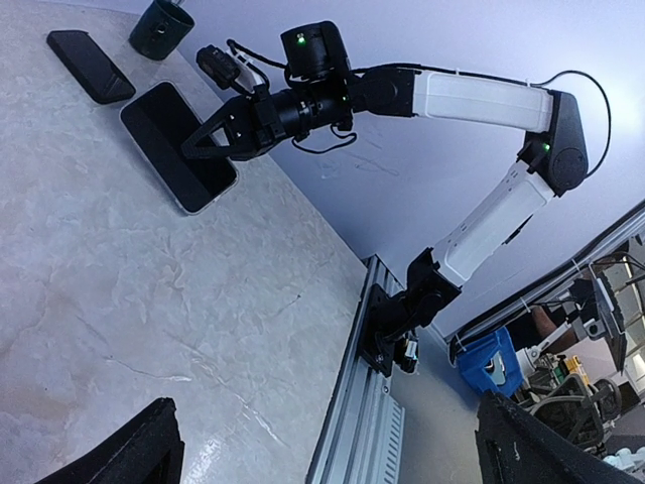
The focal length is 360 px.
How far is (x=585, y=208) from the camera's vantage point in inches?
23.92

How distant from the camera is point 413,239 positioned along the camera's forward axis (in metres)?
0.728

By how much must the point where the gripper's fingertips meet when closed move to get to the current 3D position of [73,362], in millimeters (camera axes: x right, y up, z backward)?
(-171, -30, -96)

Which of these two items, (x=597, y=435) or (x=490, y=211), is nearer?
(x=490, y=211)

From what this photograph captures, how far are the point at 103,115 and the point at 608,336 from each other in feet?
3.606

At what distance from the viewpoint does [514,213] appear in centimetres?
42.4

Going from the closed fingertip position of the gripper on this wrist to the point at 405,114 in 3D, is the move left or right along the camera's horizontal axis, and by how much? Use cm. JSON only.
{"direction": "right", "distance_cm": 9.1}

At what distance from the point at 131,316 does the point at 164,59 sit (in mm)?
495

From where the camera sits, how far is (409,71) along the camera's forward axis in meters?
0.355

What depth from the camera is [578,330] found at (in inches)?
27.93

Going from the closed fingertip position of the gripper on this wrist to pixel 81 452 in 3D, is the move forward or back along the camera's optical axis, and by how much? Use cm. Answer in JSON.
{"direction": "forward", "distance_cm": 6.4}

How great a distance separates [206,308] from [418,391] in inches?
15.41

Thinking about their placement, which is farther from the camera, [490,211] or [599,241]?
[599,241]

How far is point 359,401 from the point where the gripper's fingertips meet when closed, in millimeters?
354

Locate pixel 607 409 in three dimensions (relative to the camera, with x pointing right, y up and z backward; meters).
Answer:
(1.674, -0.985, -1.462)

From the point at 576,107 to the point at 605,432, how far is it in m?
2.246

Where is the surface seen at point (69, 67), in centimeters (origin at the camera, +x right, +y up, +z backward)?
(-31.7, 21.9, -32.7)

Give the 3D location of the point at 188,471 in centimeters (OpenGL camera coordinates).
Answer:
(-9.7, -16.5, -20.8)

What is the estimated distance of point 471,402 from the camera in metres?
0.698

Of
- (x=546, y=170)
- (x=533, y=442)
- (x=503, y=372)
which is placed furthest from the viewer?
(x=503, y=372)

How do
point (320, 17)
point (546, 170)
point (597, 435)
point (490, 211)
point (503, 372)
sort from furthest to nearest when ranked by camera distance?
point (597, 435) > point (503, 372) > point (320, 17) > point (490, 211) > point (546, 170)

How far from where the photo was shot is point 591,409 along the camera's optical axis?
1.458m

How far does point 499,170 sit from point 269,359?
0.555 meters

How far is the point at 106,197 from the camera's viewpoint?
294mm

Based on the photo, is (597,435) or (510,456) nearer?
(510,456)

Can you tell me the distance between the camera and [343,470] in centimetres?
31.7

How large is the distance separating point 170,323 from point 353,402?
0.243m
